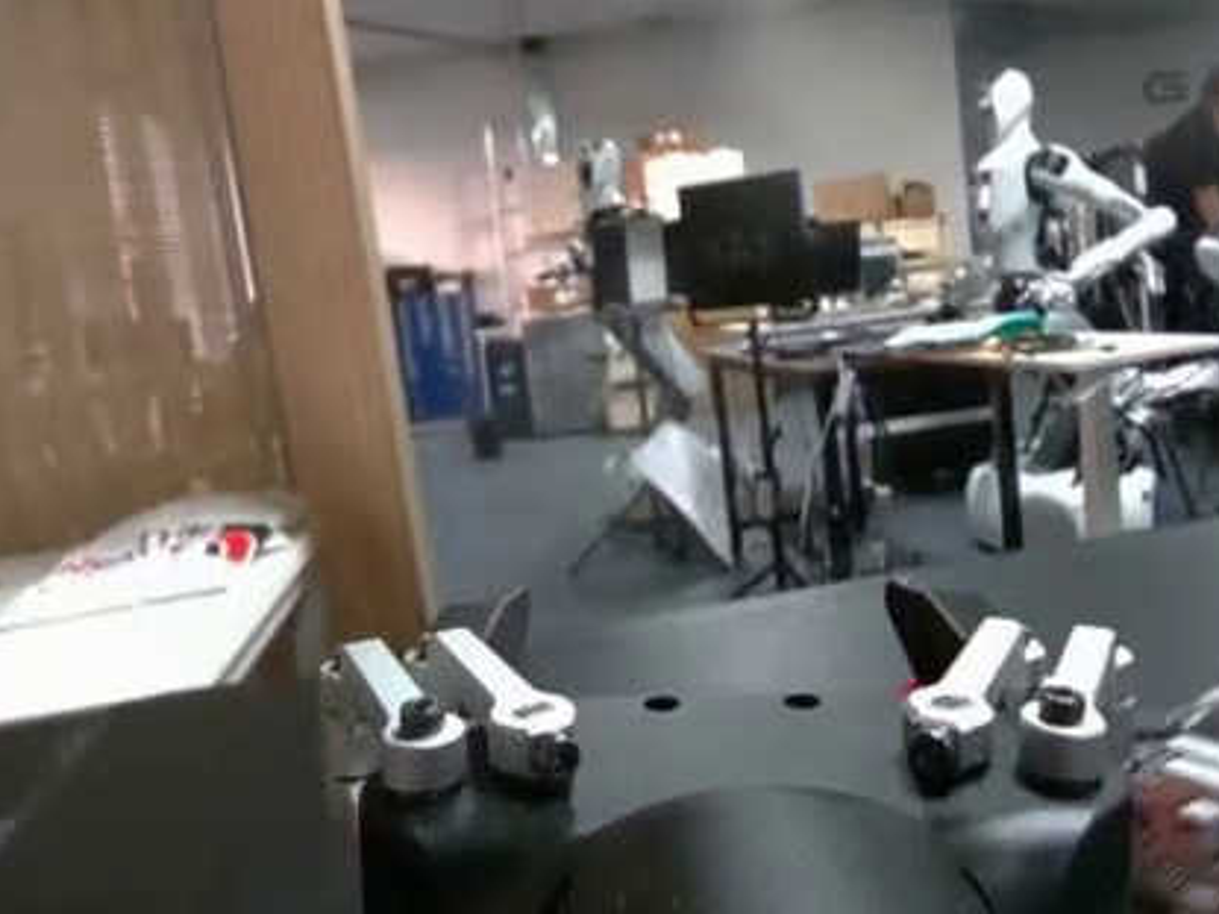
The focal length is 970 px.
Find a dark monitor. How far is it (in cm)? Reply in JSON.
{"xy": [747, 251], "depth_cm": 239.7}
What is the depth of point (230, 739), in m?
0.576
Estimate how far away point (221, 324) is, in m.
1.405
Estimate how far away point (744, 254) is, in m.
2.402
